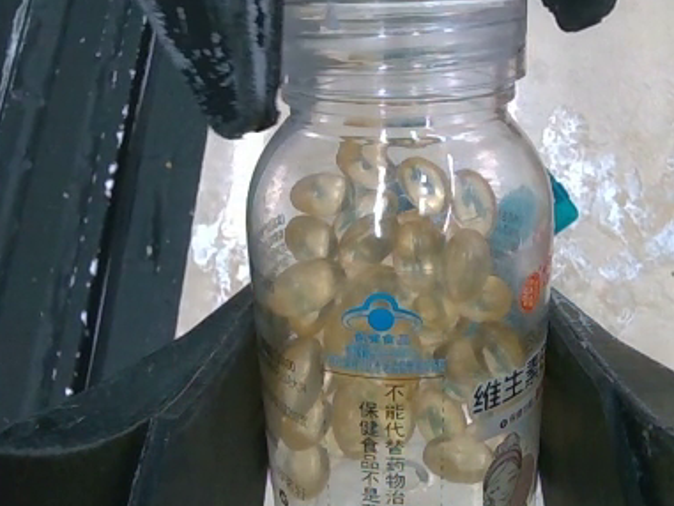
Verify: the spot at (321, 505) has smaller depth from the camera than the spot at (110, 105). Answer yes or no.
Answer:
yes
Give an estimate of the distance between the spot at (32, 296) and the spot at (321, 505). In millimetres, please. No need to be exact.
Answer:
266 millimeters
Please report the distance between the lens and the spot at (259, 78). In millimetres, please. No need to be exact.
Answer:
89 millimeters
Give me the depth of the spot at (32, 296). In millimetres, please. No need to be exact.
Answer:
340 millimeters
